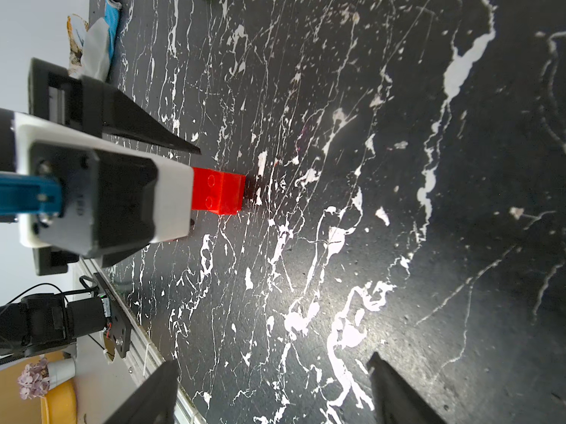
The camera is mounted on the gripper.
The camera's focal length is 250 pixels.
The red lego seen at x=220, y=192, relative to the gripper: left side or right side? Going by the photo, left.
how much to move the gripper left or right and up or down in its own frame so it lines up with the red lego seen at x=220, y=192 Move 0.046 metres left and 0.022 metres up.
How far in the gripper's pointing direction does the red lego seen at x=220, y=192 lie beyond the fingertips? 0.132 metres or so.
